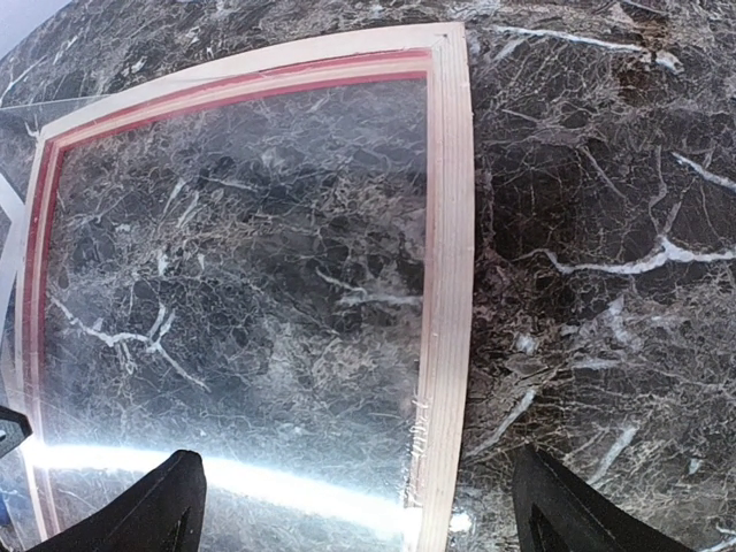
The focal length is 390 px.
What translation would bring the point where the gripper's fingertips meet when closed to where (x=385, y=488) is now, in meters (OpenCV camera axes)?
(0.013, 0.047, 0.072)

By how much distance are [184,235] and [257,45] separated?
0.123 metres

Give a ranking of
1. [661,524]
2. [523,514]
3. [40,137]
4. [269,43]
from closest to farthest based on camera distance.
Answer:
[523,514]
[661,524]
[269,43]
[40,137]

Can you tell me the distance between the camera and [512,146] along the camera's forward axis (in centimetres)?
16.2

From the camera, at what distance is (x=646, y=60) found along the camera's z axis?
0.468 feet

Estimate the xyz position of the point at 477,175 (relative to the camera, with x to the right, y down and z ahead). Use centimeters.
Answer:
(5.3, -4.5, 16.5)

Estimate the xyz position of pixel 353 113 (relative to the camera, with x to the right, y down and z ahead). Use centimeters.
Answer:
(-0.2, -8.1, 18.4)

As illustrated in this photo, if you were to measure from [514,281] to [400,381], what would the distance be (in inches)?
2.58

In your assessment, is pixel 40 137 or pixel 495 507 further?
pixel 40 137

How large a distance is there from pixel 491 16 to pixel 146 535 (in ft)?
0.807

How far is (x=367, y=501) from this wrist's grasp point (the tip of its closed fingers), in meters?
0.093

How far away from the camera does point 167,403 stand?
205 millimetres

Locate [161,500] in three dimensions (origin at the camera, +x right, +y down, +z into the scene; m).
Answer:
(-0.044, 0.050, 0.071)

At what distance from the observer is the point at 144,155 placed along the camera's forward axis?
22.5cm

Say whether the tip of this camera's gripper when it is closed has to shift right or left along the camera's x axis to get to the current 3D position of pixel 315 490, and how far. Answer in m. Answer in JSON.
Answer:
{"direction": "left", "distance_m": 0.021}

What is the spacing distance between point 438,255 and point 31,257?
0.308 metres

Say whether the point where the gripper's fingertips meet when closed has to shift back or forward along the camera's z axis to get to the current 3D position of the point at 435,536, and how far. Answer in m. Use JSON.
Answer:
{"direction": "forward", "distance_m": 0.044}

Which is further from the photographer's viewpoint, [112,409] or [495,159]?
[112,409]

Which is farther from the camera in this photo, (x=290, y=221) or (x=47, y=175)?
(x=47, y=175)

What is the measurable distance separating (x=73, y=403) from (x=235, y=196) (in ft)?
0.676

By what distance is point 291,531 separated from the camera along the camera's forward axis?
0.177m

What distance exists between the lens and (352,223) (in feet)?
0.591

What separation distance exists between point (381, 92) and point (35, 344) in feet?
1.040

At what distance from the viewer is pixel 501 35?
6.51 inches

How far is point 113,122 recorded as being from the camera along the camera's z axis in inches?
8.82

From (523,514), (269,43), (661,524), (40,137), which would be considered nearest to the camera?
(523,514)

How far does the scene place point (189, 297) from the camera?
0.669ft
